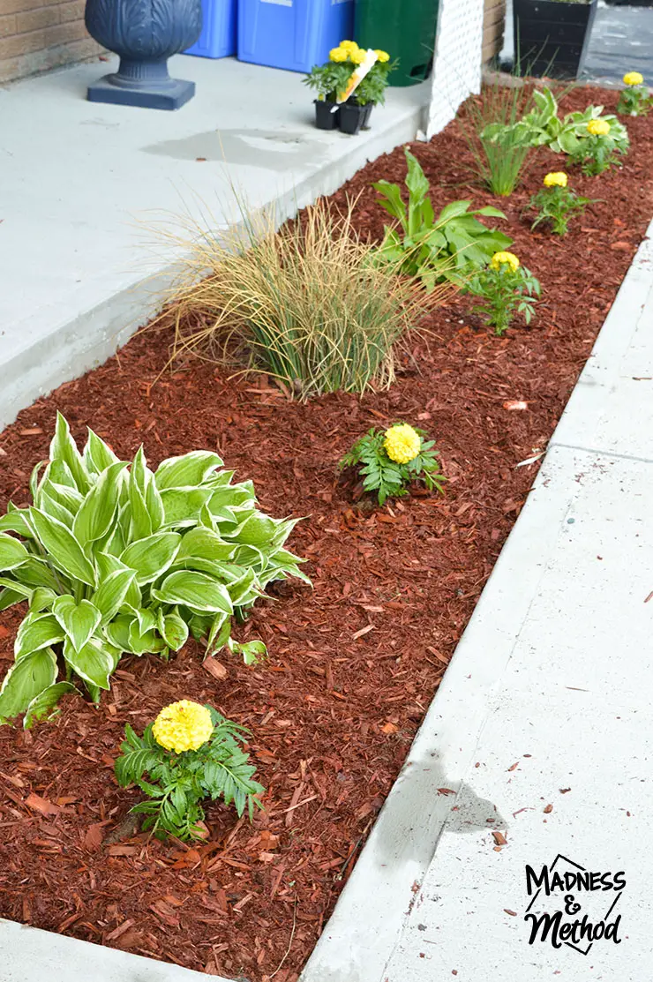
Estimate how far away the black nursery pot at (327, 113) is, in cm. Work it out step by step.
Endpoints: (327, 99), (327, 130)
Actual size ≈ 17.5 cm
Size in pixels = 130 - 99 = 31 px
Focal length ≈ 1060 px
Distance = focal length * actual size / size in pixels = 1060 * 17.5 / 31 = 598.4 cm
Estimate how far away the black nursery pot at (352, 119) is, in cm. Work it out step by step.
Endpoints: (350, 102), (350, 135)
Actual size ≈ 17.9 cm
Size in pixels = 135 - 102 = 33 px
Distance = focal length * actual size / size in pixels = 1060 * 17.9 / 33 = 575.0 cm
